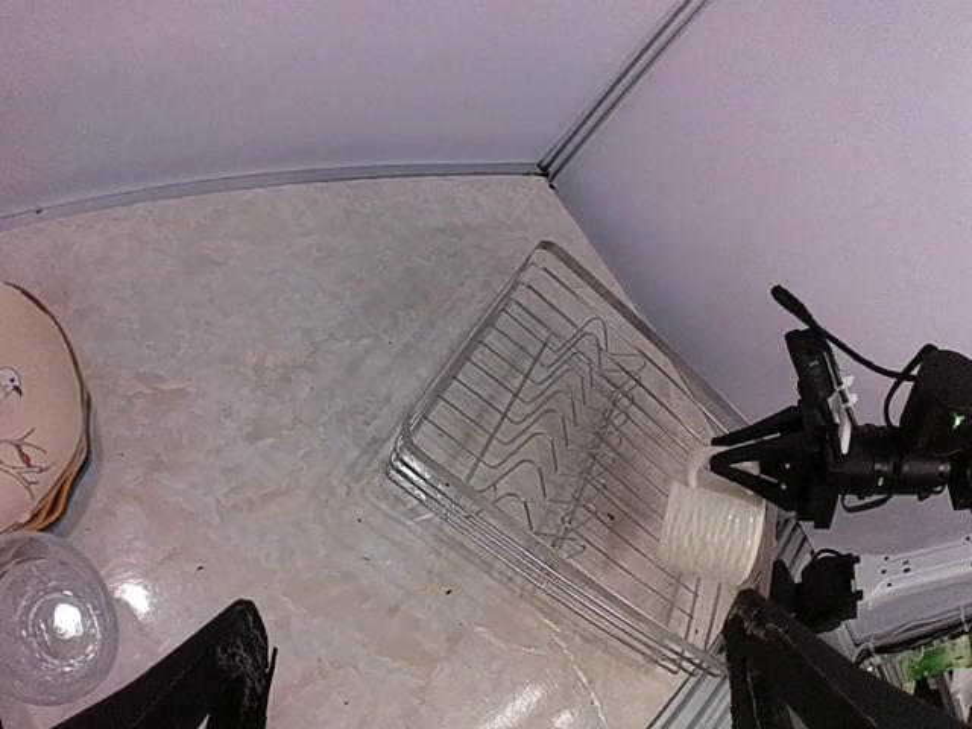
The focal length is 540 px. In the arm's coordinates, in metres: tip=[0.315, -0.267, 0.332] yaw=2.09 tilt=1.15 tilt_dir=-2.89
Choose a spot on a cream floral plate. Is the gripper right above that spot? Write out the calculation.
Cream floral plate: pixel (46, 401)
Going straight down, the gripper lands at: (266, 668)
Offset right in the picture ≈ -0.194 m
Offset up in the picture ≈ 0.135 m
Picture right, in the arm's axes = (cos(yaw), sin(yaw)) = (cos(2.09), sin(2.09)) = (-0.496, 0.868)
Picture up, in the arm's axes = (-sin(yaw), cos(yaw)) = (-0.868, -0.496)
Move = offset right · picture right + offset up · picture up = -0.194 · (-0.496, 0.868) + 0.135 · (-0.868, -0.496) = (-0.021, -0.235) m
Target = tip + move = (0.315, -0.267) + (-0.021, -0.235) = (0.294, -0.502) m
Length of the move = √((-0.021)² + (-0.235)²) = 0.236 m
Lined up (within 0.02 m)? 0.236 ≥ 0.02, so no
